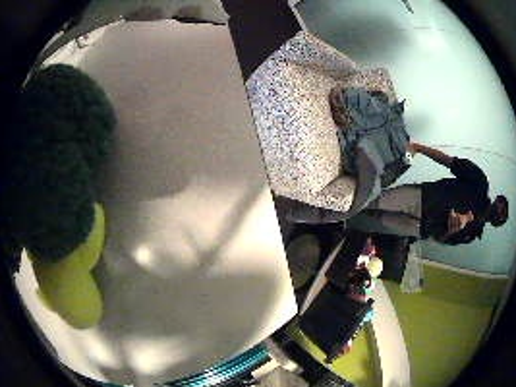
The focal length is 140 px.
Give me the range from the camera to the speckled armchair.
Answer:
Roughly 532 millimeters.
